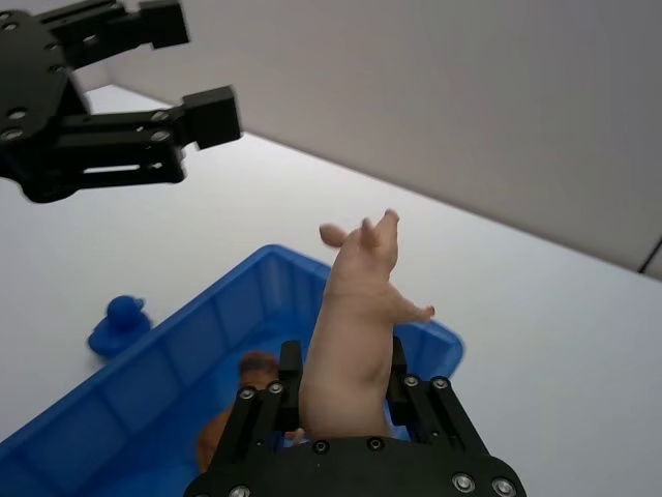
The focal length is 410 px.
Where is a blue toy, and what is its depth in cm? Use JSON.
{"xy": [125, 323], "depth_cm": 33.7}
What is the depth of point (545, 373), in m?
0.333
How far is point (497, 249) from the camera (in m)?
0.448
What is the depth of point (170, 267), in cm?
43.8
